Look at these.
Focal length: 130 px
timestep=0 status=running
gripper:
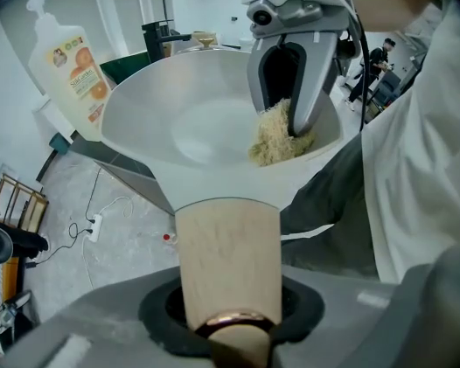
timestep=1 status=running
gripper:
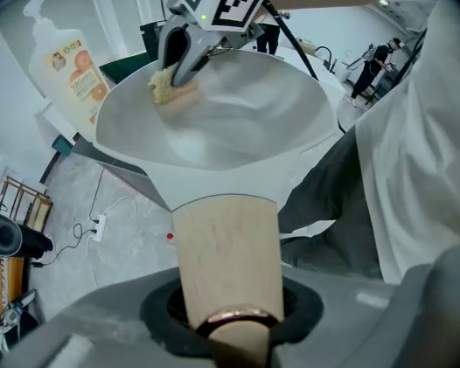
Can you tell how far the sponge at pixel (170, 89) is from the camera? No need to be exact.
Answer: Approximately 19 cm.
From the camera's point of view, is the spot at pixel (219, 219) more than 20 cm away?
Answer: no
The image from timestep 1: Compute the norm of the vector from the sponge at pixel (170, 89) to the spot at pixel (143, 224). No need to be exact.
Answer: It's about 95 cm.
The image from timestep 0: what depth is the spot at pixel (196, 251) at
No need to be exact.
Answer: Roughly 6 cm.
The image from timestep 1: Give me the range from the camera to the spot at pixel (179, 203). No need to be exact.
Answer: That's 7 cm.
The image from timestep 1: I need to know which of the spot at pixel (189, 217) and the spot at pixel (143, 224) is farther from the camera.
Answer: the spot at pixel (143, 224)
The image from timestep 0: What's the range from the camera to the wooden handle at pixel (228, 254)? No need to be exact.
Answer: 6 cm or so.
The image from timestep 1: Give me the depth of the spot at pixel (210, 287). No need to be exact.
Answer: Close to 5 cm.
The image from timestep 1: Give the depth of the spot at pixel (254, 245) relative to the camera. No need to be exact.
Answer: That's 6 cm.
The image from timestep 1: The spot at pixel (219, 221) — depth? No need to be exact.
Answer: Roughly 7 cm.
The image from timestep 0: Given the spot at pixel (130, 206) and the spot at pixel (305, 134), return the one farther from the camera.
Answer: It would be the spot at pixel (130, 206).
